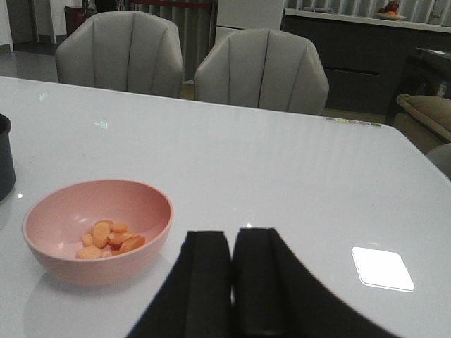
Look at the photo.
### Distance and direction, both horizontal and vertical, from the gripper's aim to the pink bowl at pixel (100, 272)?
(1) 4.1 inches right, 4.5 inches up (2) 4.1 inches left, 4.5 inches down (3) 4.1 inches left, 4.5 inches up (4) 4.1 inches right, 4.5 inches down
2

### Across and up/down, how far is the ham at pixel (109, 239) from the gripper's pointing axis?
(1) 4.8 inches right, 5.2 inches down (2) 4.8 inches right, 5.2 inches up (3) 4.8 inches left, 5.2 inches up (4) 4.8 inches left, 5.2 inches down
4

